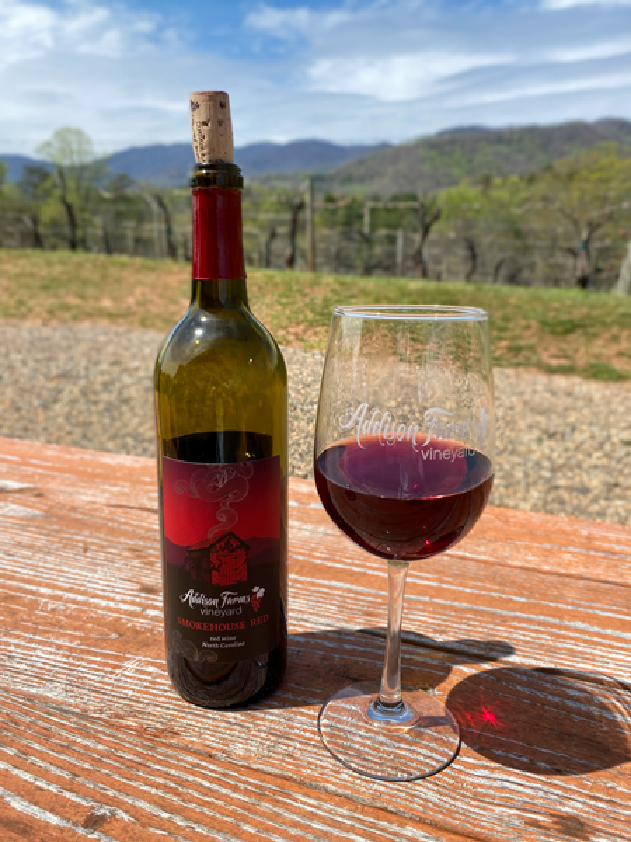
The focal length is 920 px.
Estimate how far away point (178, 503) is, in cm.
47.9
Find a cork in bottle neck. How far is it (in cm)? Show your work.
Pixel: (212, 128)
Endpoints: (208, 91), (216, 162)
Span in the image = sqrt((216 - 208)^2 + (162 - 91)^2) = 71 px
Real span ≈ 3.6 cm
Distance = focal length * real span / span in the image = 920 * 3.6 / 71 = 46.6 cm
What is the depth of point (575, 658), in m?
0.541
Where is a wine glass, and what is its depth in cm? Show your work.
Pixel: (403, 494)
Endpoints: (386, 776), (411, 309)
Span in the image = sqrt((411 - 386)^2 + (776 - 309)^2) = 468 px
Real span ≈ 23.8 cm
Distance = focal length * real span / span in the image = 920 * 23.8 / 468 = 46.8 cm
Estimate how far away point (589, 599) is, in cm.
59.7
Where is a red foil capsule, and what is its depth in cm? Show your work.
Pixel: (216, 233)
Endpoints: (215, 187), (219, 278)
Span in the image = sqrt((219 - 215)^2 + (278 - 187)^2) = 91 px
Real span ≈ 4.8 cm
Distance = focal length * real span / span in the image = 920 * 4.8 / 91 = 48.5 cm
